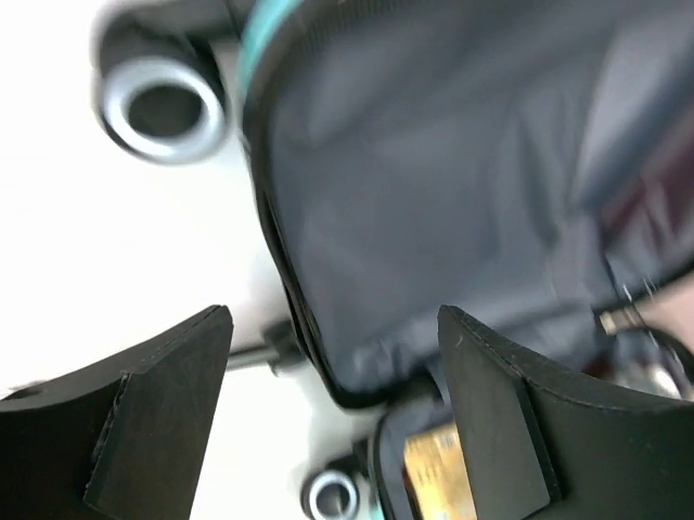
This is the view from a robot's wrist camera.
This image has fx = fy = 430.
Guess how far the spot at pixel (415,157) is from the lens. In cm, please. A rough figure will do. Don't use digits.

thirty centimetres

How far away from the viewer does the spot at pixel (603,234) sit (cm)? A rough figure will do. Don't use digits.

forty-eight centimetres

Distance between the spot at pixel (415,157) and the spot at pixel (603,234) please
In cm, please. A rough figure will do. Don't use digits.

thirty centimetres

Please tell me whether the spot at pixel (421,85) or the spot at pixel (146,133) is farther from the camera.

the spot at pixel (421,85)

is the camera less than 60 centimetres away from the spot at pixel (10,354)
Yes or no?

yes

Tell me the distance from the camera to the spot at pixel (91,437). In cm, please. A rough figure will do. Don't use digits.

seven centimetres

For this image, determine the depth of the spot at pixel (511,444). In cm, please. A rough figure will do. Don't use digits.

eight centimetres

